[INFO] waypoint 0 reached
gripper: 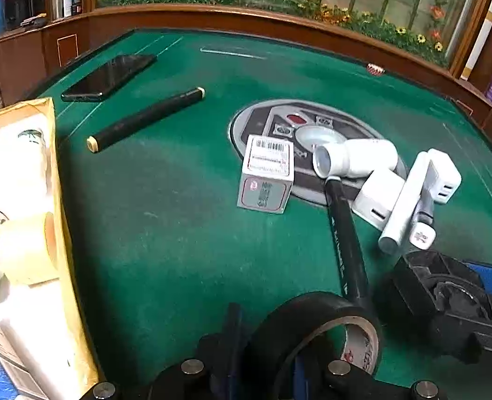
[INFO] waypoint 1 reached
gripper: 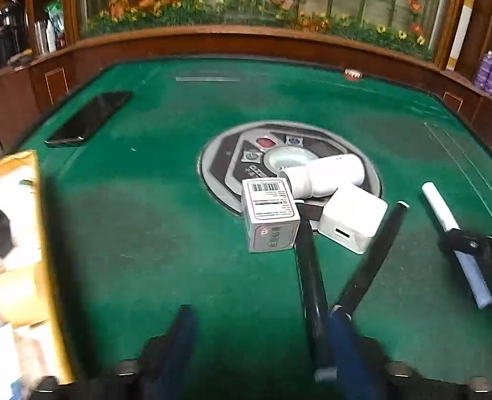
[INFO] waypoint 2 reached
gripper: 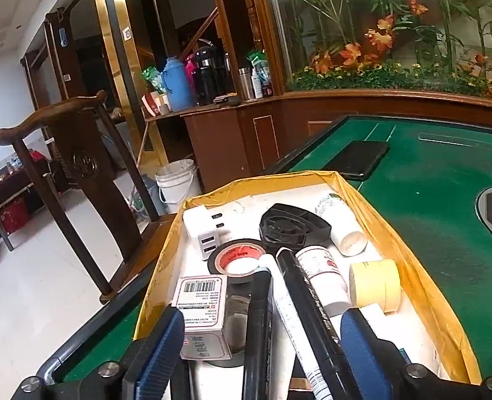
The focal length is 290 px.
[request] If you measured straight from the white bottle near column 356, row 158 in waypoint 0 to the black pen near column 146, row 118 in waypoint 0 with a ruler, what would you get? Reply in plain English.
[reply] The white bottle near column 356, row 158 in waypoint 0 and the black pen near column 146, row 118 in waypoint 0 are 20 centimetres apart.
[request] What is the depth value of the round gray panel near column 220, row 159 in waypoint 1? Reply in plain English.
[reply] The estimated depth of the round gray panel near column 220, row 159 in waypoint 1 from the camera is 30 centimetres.
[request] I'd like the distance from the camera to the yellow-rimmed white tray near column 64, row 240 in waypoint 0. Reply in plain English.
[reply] The picture puts the yellow-rimmed white tray near column 64, row 240 in waypoint 0 at a depth of 12 centimetres.
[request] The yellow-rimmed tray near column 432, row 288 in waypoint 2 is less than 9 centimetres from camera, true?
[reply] No
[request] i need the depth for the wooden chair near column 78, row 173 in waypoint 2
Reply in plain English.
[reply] The z-distance from the camera to the wooden chair near column 78, row 173 in waypoint 2 is 70 centimetres.
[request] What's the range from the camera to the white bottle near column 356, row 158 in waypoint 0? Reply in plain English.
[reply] The range from the camera to the white bottle near column 356, row 158 in waypoint 0 is 23 centimetres.
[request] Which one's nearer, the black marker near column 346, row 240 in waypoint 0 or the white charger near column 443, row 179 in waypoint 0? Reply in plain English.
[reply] From the camera's viewpoint, the closer of the black marker near column 346, row 240 in waypoint 0 and the white charger near column 443, row 179 in waypoint 0 is the black marker.
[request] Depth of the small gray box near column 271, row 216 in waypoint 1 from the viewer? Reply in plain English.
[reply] In camera coordinates, the small gray box near column 271, row 216 in waypoint 1 has a depth of 20 centimetres.
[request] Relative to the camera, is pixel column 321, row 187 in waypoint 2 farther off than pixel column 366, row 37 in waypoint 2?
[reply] No
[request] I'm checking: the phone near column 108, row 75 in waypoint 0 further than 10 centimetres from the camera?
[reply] Yes
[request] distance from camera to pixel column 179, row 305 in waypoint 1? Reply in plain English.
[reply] In camera coordinates, pixel column 179, row 305 in waypoint 1 has a depth of 18 centimetres.
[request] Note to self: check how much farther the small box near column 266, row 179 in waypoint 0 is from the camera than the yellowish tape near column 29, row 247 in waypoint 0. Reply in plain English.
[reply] The distance from the camera to the small box near column 266, row 179 in waypoint 0 exceeds that to the yellowish tape near column 29, row 247 in waypoint 0 by 7 centimetres.
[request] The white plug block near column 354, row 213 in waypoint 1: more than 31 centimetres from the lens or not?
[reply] No
